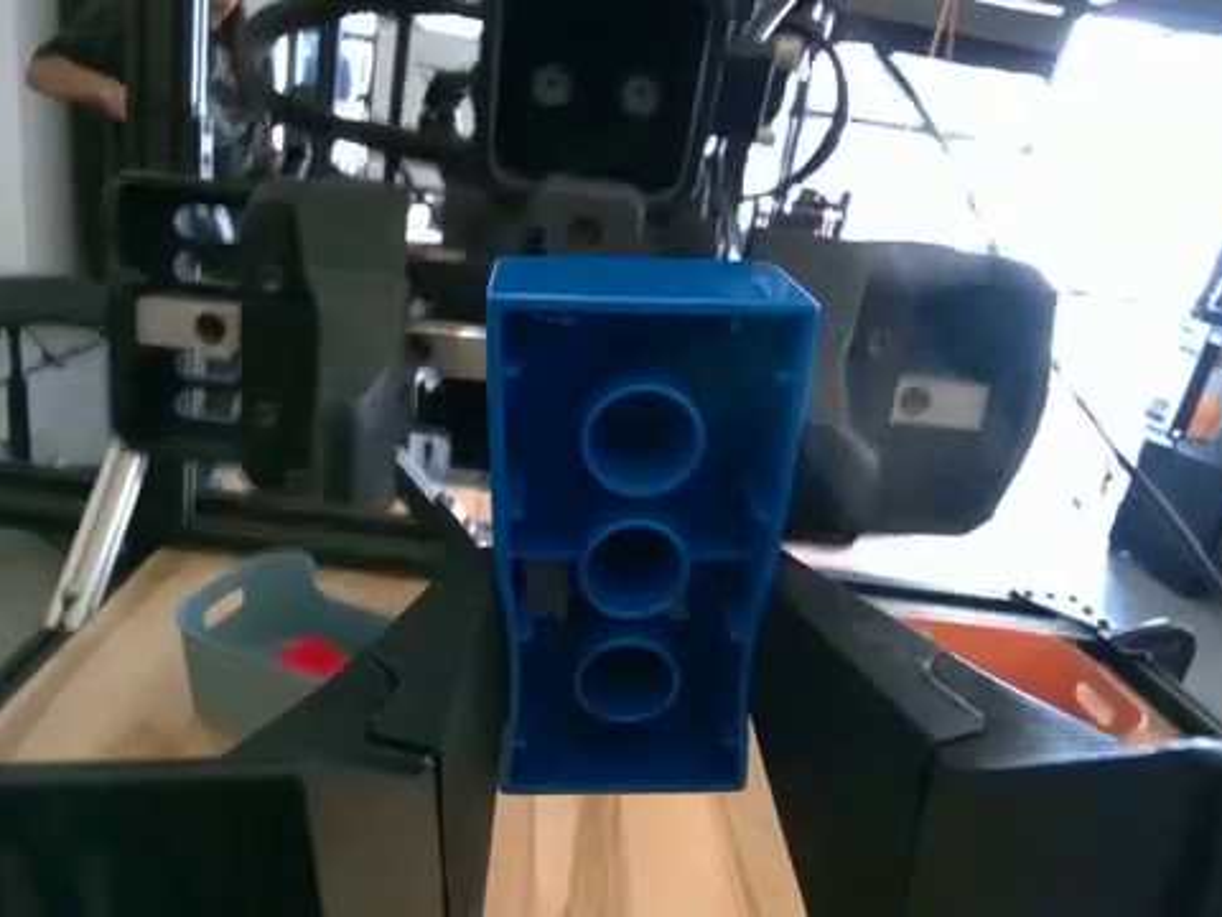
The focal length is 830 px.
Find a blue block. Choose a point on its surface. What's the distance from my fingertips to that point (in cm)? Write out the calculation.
Where the fingertips would meet: at (645, 594), depth ≈ 10.9 cm
Blue block: at (650, 347), depth ≈ 8.2 cm
Ahead = object depth − fingertip depth = 8.2 − 10.9 = -2.7 cm
Right of the fingertips ≈ -0.2 cm
Down from the fingertips ≈ -2.9 cm
Distance = √(ahead² + right² + down²) = √((-2.7)² + (-0.2)² + (-2.9)²) = 4.0 cm
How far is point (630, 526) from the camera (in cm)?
8.6
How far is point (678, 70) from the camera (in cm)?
16.4
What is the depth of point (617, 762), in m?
0.101
